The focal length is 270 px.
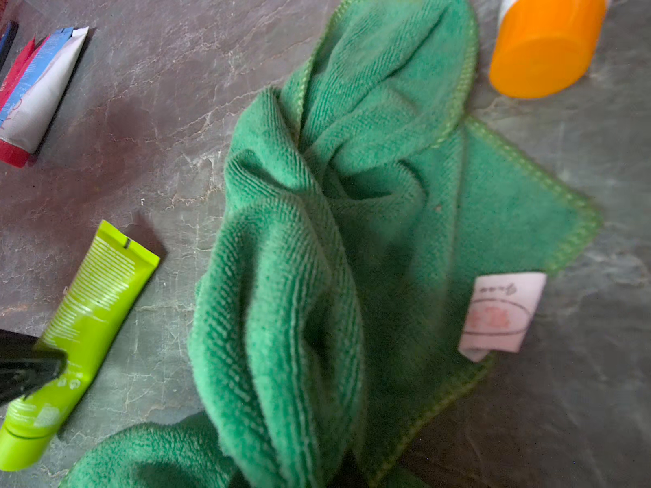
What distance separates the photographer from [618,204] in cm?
10.0

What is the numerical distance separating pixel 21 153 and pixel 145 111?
19.0cm

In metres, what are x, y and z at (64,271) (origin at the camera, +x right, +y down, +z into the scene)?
(-0.227, 0.022, 0.217)

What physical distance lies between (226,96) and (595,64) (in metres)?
0.184

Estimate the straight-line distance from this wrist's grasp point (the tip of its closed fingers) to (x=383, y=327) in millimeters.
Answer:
39

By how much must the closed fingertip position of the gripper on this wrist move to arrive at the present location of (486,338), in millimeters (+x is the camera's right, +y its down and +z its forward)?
(64, -19, 6)

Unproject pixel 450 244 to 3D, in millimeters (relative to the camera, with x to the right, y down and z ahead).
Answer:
(46, 0, 107)

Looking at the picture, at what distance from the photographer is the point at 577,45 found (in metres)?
0.092

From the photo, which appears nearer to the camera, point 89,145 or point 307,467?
point 307,467

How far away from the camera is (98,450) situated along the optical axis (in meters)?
0.106

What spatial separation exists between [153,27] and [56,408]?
29.7 cm

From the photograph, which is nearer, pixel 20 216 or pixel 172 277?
pixel 172 277

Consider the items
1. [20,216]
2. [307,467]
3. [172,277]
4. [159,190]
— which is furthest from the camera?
[20,216]

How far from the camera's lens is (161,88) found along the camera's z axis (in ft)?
0.695

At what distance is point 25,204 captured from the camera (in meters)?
0.268

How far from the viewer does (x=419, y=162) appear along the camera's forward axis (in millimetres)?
116

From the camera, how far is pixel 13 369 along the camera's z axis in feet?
0.466

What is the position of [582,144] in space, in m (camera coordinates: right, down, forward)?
(0.091, -0.033, 0.106)

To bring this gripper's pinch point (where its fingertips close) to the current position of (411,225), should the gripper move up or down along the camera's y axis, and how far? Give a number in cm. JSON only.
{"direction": "up", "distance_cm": 5.6}

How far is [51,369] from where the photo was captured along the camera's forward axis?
0.516 ft

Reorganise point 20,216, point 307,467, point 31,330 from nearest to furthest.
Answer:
point 307,467
point 31,330
point 20,216

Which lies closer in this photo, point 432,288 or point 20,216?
point 432,288

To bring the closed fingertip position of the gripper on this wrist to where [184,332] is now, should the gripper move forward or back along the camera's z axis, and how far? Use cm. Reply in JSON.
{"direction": "forward", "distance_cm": 6.1}

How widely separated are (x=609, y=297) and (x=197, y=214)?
0.628 ft

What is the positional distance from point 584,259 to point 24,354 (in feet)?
0.904

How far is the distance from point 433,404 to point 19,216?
41.9 cm

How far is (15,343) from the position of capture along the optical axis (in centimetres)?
14.9
